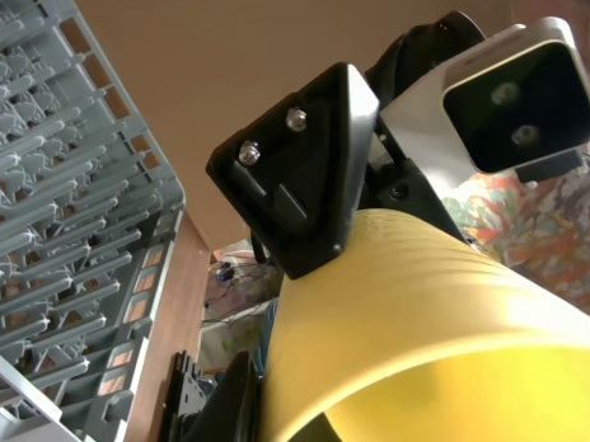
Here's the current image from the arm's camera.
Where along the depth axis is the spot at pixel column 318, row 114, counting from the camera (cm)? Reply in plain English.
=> The camera is separated from the spot at pixel column 318, row 114 by 13.8 cm.
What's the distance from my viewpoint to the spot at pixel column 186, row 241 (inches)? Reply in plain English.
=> The depth of the spot at pixel column 186, row 241 is 36.0 in.
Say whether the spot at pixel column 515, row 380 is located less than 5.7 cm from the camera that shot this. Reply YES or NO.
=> NO
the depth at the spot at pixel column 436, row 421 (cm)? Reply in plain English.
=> Relative to the camera, the spot at pixel column 436, row 421 sits at a depth of 11.2 cm.
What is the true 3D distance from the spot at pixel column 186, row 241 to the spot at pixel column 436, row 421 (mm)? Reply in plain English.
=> The real-world distance between the spot at pixel column 186, row 241 and the spot at pixel column 436, row 421 is approximately 851 mm.
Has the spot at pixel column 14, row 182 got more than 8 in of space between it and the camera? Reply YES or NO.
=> YES
